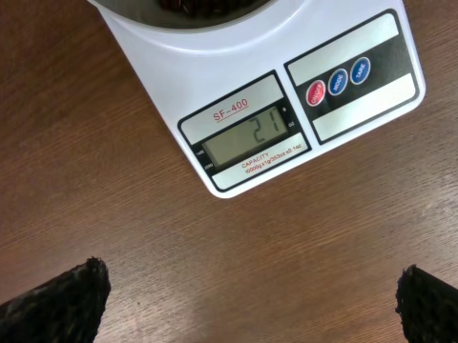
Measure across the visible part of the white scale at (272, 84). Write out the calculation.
True size ~ 16.6 cm
Edge pixels: (152, 99), (422, 99)
Size in pixels = 422 - 152 = 270 px
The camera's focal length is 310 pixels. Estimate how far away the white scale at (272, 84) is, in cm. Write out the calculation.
Depth = focal length * true size / size in pixels = 310 * 16.6 / 270 = 19.1 cm
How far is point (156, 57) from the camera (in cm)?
17.7
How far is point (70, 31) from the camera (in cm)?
19.7
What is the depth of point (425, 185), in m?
0.223
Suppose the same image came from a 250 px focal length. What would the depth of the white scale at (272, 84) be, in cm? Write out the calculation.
Depth = focal length * true size / size in pixels = 250 * 16.6 / 270 = 15.4 cm
